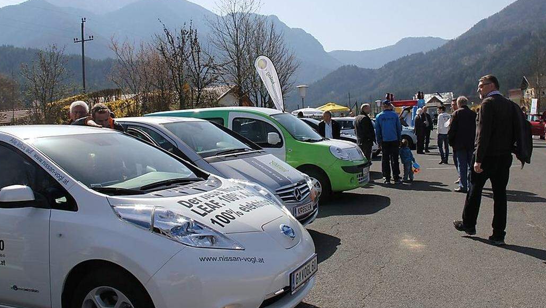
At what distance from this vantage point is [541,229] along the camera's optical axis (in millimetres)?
6629

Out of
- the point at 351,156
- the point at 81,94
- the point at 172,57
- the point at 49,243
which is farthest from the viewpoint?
the point at 81,94

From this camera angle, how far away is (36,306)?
134 inches

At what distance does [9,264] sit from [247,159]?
343 cm

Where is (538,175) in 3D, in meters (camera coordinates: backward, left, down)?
(-12.13, -6.52, 0.53)

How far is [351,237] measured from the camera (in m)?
6.45

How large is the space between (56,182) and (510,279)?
4.05 m

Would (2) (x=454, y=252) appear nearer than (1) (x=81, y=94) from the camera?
Yes

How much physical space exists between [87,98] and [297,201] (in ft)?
64.1

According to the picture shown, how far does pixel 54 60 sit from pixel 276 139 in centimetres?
2120

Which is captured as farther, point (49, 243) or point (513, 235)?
point (513, 235)

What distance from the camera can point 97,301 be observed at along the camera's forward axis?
320 centimetres

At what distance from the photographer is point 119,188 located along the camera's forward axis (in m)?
3.54

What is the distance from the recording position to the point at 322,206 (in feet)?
29.0

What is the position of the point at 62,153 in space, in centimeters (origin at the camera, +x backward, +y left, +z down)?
(-374, 156, 0)

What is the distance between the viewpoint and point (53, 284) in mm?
3317

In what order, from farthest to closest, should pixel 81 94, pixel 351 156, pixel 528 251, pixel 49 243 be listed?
pixel 81 94
pixel 351 156
pixel 528 251
pixel 49 243

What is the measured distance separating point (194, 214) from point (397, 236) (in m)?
3.81

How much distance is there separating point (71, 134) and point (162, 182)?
0.91 metres

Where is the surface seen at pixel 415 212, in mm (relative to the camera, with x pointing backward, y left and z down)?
(-7971, -2288, 942)

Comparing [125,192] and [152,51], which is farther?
[152,51]

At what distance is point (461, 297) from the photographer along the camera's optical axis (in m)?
4.23

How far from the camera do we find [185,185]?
3.96 meters
